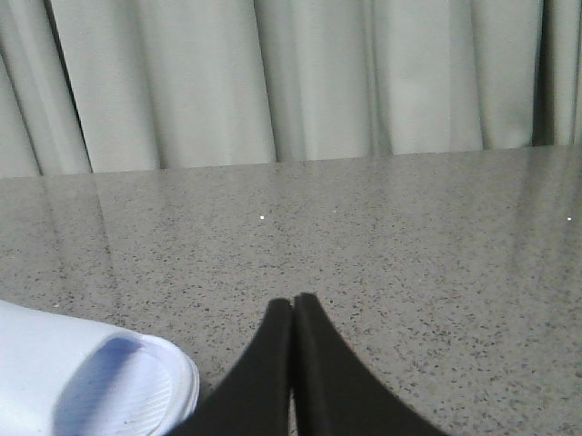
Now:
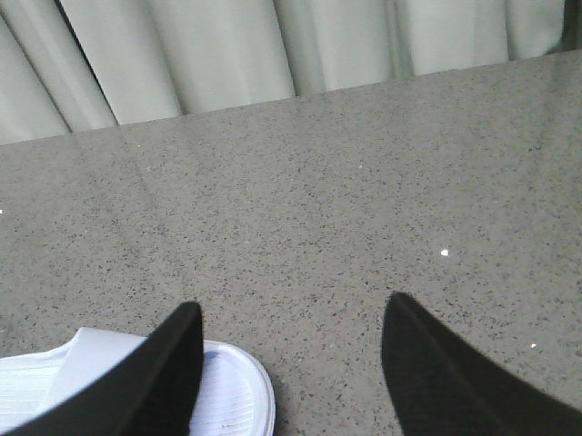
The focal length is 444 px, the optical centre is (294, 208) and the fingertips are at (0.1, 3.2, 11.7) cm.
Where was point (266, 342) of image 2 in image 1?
[204, 351]
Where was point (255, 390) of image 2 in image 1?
[175, 384]
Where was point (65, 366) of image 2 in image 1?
out of view
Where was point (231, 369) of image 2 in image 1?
[153, 363]
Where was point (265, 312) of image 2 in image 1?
[208, 323]
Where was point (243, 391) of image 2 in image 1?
[161, 389]
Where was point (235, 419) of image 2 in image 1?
[143, 414]
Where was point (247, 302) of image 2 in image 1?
[190, 313]
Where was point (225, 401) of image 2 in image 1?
[135, 398]
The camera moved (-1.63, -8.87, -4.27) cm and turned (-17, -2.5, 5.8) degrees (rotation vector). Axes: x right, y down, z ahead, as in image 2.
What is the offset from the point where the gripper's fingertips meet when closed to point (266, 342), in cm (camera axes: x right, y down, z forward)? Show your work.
In image 1: (204, 351)
Lens distortion: small
Without the rotation = (204, 351) rotated by (17, 2.5, -5.8) degrees = (236, 221)
Parallax in y = 221 - 342 = -121 px
Pixels from centre = 221 - 208 = 13 px
Depth = (focal length * move down - pixels from centre * move ahead) / parallax = (444 * (-8.87) - 13 * (-4.27)) / (-121) = (-3938.28 - (-55.51)) / (-121) = -3882.77 / (-121) = 32.1 cm
Right of the camera = (x - centre x) * depth / focal length = (266 - 294) * 32.1 / 444 = -2.0 cm
Down from the camera = (y - centre y) * depth / focal length = (342 - 208) * 32.1 / 444 = 9.7 cm
From the fingertips = (right, down, depth) - fingertips = (-2.0, 9.7, 32.1) - (0.1, 3.2, 11.7) = (-2.1, 6.5, 20.4) cm
If I closed now, would that point be between the fingertips? no
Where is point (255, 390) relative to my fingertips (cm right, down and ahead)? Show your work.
In image 1: (175, 384)
Lens distortion: small
Without the rotation = (175, 384) rotated by (17, 2.5, -5.8) degrees = (214, 252)
Parallax in y = 252 - 390 = -138 px
Pixels from centre = 252 - 208 = 44 px
Depth = (focal length * move down - pixels from centre * move ahead) / parallax = (444 * (-8.87) - 44 * (-4.27)) / (-138) = (-3938.28 - (-187.88)) / (-138) = -3750.4 / (-138) = 27.2 cm
Right of the camera = (x - centre x) * depth / focal length = (255 - 294) * 27.2 / 444 = -2.4 cm
Down from the camera = (y - centre y) * depth / focal length = (390 - 208) * 27.2 / 444 = 11.1 cm
From the fingertips = (right, down, depth) - fingertips = (-2.4, 11.1, 27.2) - (0.1, 3.2, 11.7) = (-2.5, 7.9, 15.5) cm
If I closed now, would that point be between the fingertips? no
